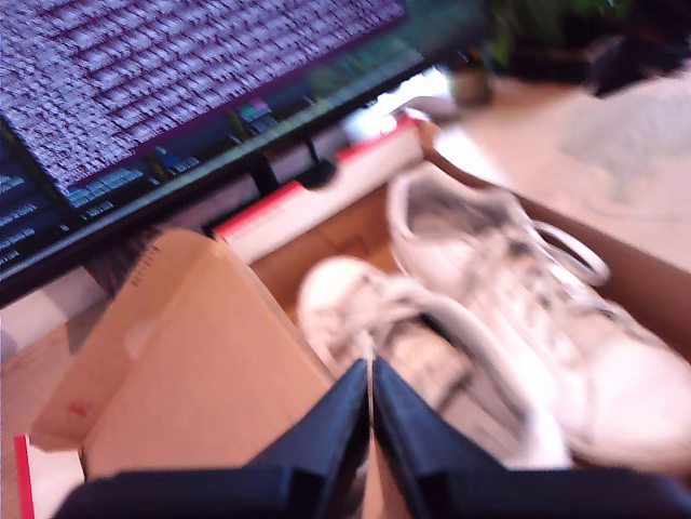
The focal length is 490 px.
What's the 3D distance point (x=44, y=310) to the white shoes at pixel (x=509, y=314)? 48.8 cm.
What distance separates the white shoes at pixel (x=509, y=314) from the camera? 31.3 cm.
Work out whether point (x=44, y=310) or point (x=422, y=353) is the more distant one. Point (x=44, y=310).
